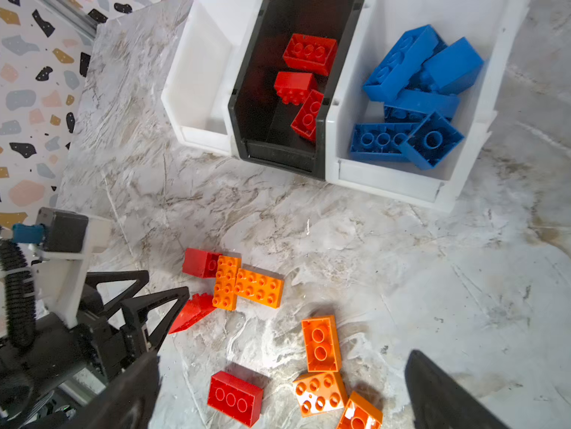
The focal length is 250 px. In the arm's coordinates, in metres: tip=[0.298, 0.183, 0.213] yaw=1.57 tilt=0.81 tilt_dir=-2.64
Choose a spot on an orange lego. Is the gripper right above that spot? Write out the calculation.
Orange lego: at (319, 327)
Going straight down, the gripper lands at: (363, 312)
Offset right in the image ≈ -0.042 m
Offset up in the image ≈ -0.014 m
Image right, in the arm's axes = (cos(yaw), sin(yaw)) = (cos(1.57), sin(1.57)) = (0.001, 1.000)
Image up, in the arm's axes = (-sin(yaw), cos(yaw)) = (-1.000, 0.001)
Move = offset right × image right + offset up × image up = -0.042 × (0.001, 1.000) + (-0.014) × (-1.000, 0.001) = (0.014, -0.042) m
Goal = tip + move = (0.298, 0.183) + (0.014, -0.042) = (0.312, 0.141) m
Length of the move = √(0.014² + (-0.042)²) = 0.044 m
Lined up (within 0.02 m)? 0.044 ≥ 0.02, so no
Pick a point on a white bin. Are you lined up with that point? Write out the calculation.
White bin: at (488, 21)
Going straight down, the gripper lands at: (363, 312)
Offset right in the image ≈ 0.133 m
Offset up in the image ≈ 0.242 m
Image right, in the arm's axes = (cos(yaw), sin(yaw)) = (cos(1.57), sin(1.57)) = (0.001, 1.000)
Image up, in the arm's axes = (-sin(yaw), cos(yaw)) = (-1.000, 0.001)
Move = offset right × image right + offset up × image up = 0.133 × (0.001, 1.000) + 0.242 × (-1.000, 0.001) = (-0.242, 0.133) m
Goal = tip + move = (0.298, 0.183) + (-0.242, 0.133) = (0.056, 0.316) m
Length of the move = √((-0.242)² + 0.133²) = 0.276 m
Lined up (within 0.02 m)? 0.276 ≥ 0.02, so no
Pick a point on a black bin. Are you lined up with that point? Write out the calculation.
Black bin: at (277, 136)
Going straight down, the gripper lands at: (363, 312)
Offset right in the image ≈ -0.095 m
Offset up in the image ≈ 0.210 m
Image right, in the arm's axes = (cos(yaw), sin(yaw)) = (cos(1.57), sin(1.57)) = (0.001, 1.000)
Image up, in the arm's axes = (-sin(yaw), cos(yaw)) = (-1.000, 0.001)
Move = offset right × image right + offset up × image up = -0.095 × (0.001, 1.000) + 0.210 × (-1.000, 0.001) = (-0.210, -0.095) m
Goal = tip + move = (0.298, 0.183) + (-0.210, -0.095) = (0.088, 0.088) m
Length of the move = √((-0.210)² + (-0.095)²) = 0.230 m
Lined up (within 0.02 m)? 0.230 ≥ 0.02, so no
